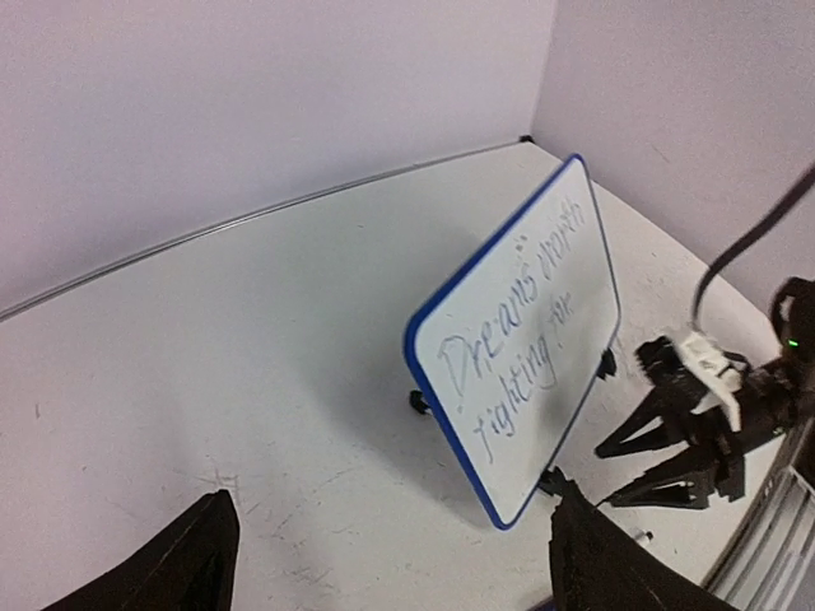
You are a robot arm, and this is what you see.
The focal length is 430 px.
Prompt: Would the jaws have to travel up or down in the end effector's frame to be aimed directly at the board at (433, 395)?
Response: down

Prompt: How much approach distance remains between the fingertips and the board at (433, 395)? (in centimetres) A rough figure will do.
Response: 13 centimetres

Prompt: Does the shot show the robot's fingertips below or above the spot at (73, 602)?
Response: above

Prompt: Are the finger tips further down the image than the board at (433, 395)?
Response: yes

